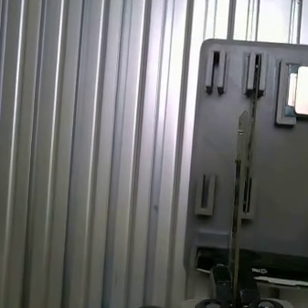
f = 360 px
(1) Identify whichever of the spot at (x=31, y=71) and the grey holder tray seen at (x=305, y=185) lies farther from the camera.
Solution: spot at (x=31, y=71)
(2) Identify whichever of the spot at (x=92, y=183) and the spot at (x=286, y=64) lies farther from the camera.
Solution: spot at (x=92, y=183)
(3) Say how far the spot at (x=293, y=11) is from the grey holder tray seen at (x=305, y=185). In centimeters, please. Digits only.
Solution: 16.2
